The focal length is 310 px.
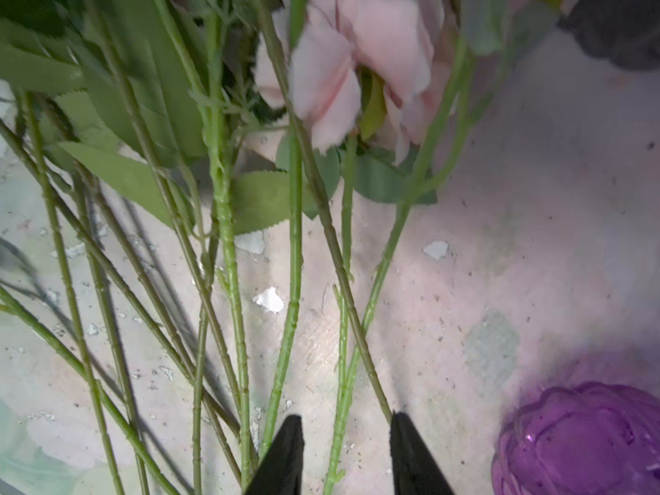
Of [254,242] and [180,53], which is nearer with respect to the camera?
[180,53]

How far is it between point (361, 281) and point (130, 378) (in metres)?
0.155

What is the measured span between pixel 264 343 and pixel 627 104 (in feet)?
0.693

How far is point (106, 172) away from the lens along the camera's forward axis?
137 mm

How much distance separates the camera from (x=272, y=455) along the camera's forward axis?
76mm

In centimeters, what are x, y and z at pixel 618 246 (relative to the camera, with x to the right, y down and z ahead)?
(14.5, -0.1, 15.2)

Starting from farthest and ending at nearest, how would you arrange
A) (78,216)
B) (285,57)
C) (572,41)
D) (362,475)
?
(362,475) > (78,216) > (572,41) > (285,57)

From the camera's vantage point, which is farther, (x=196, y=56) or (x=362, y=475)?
(x=362, y=475)

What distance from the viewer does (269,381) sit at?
0.190 m

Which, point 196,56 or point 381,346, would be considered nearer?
point 196,56

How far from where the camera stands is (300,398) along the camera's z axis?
0.626 ft

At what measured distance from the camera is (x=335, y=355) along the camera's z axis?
0.182m

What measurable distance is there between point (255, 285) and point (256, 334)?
2.8 cm

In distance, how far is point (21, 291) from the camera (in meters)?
0.191

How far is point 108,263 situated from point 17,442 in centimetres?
15.6

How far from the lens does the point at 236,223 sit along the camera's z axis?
0.162 metres

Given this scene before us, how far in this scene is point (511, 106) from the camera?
143 mm

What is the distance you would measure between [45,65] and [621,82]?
24.1 cm

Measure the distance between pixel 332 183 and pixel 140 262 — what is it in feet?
0.359

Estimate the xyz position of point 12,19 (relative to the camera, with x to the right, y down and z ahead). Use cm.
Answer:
(-10.4, -7.1, 10.9)

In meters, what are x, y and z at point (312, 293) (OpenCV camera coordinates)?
(-0.009, 0.024, 0.175)

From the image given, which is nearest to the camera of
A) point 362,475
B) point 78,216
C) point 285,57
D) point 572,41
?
point 285,57

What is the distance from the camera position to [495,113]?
0.144m
